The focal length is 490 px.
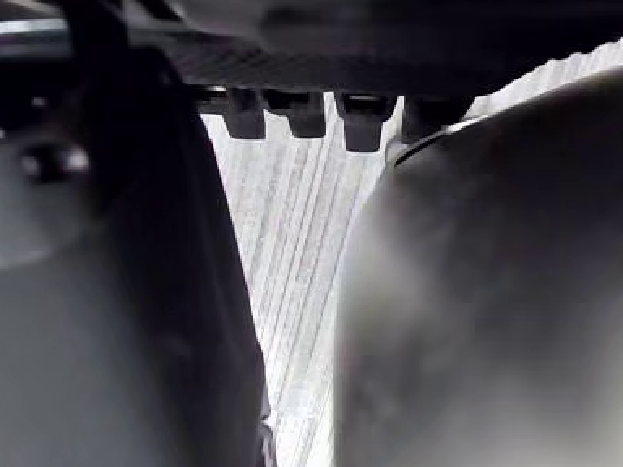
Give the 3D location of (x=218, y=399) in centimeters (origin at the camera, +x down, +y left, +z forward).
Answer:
(2.2, 1.2, 7.0)

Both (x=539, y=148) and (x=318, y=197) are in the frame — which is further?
(x=318, y=197)

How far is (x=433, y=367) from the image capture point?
0.068 metres

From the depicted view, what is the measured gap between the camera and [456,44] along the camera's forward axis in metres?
0.062

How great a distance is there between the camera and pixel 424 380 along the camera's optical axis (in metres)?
0.068

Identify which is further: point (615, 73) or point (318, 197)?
point (318, 197)

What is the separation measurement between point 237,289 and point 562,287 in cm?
4.5

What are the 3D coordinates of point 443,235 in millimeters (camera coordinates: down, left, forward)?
(0, -21, 77)

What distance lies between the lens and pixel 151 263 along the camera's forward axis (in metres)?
0.057

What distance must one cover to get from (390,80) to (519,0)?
2.2 centimetres

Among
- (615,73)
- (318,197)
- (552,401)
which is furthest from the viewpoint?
(318,197)

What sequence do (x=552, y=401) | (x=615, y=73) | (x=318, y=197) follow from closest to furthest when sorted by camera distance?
1. (x=552, y=401)
2. (x=615, y=73)
3. (x=318, y=197)

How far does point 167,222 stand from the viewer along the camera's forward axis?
58 mm

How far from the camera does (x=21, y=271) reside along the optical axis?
0.164ft

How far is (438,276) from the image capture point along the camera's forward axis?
0.074 metres

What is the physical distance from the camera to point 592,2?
0.176 ft

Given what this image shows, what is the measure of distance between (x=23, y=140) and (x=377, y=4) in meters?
0.038

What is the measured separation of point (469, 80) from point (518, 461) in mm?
51

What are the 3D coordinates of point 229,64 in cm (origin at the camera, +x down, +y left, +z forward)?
(-2.3, 1.1, 6.7)

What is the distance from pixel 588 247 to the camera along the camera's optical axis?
61mm

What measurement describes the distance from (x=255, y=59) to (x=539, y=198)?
0.046 metres

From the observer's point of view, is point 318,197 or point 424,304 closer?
point 424,304

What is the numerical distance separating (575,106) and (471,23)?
3.0cm
